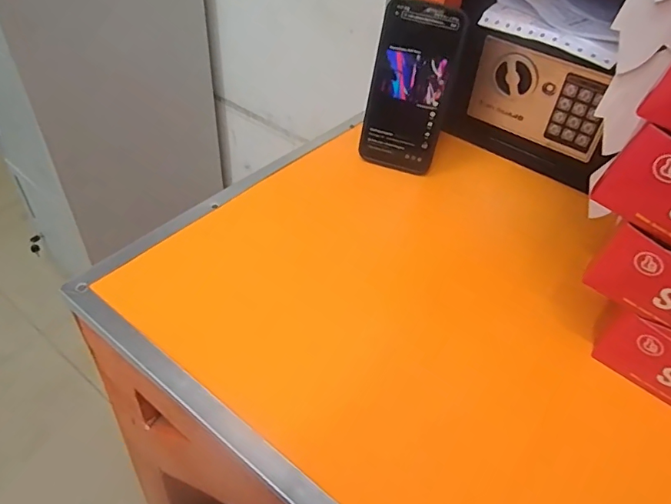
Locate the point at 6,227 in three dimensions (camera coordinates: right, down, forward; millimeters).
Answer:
(-1204, -96, 1801)

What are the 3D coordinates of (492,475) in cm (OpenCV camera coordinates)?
(14.9, 20.9, 45.8)

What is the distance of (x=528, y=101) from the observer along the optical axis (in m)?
0.50

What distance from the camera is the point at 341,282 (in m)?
0.57

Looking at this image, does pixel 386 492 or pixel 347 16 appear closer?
pixel 386 492

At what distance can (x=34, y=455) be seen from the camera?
1.22 meters

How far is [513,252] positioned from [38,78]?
3.649 feet

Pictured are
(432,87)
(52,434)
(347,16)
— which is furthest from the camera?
(52,434)

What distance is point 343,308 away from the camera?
0.56 meters

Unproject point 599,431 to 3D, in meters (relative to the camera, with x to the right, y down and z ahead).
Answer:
(0.231, 0.156, 0.416)

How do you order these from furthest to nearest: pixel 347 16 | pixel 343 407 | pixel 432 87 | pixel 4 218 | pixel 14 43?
pixel 4 218 → pixel 14 43 → pixel 347 16 → pixel 343 407 → pixel 432 87

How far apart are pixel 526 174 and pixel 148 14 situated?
967 millimetres

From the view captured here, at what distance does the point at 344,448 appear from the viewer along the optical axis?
20.41 inches

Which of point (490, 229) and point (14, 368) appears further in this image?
point (14, 368)

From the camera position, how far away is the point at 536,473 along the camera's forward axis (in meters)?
0.44

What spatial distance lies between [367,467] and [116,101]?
3.556 ft

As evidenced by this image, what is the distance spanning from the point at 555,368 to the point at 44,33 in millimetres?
1158

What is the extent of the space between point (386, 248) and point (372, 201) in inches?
2.43

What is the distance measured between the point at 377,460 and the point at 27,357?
4.030ft

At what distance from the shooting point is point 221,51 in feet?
3.92

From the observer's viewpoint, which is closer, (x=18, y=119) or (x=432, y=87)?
(x=432, y=87)

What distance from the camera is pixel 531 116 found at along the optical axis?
50.6 cm

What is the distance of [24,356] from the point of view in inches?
53.77
